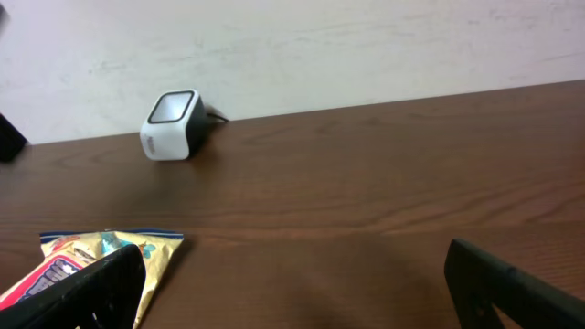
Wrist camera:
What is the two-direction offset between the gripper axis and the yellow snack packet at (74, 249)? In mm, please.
Left by 209 millimeters / down by 123 millimeters
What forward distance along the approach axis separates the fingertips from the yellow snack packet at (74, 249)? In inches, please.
Around 5.9 inches
